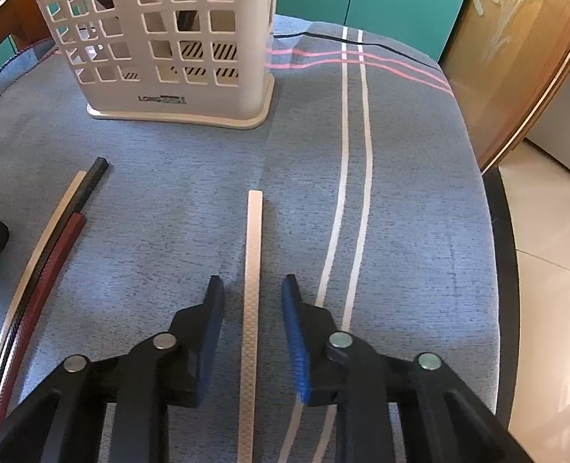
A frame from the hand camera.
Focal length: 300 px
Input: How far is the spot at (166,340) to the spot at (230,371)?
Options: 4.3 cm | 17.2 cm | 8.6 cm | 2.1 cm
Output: 4.3 cm
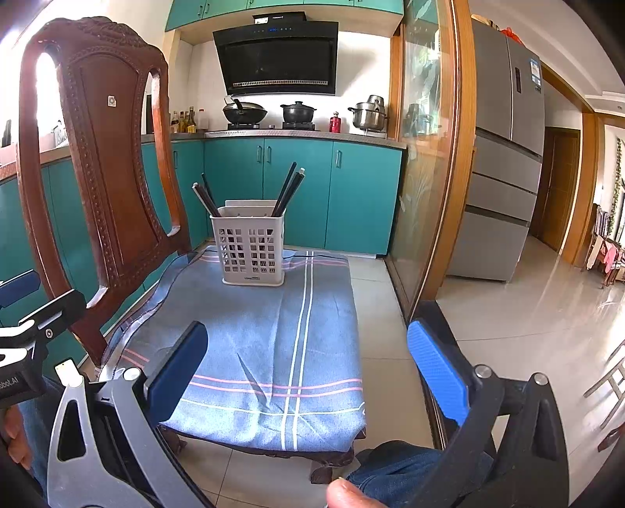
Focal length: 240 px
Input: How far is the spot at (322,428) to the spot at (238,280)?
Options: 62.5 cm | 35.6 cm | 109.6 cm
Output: 35.6 cm
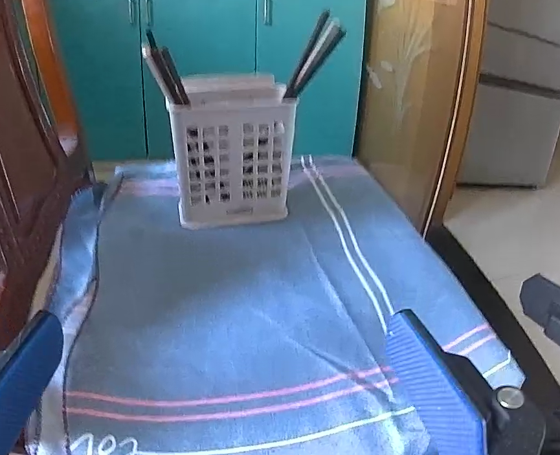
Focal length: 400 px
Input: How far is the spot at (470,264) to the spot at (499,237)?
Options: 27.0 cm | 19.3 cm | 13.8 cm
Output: 27.0 cm
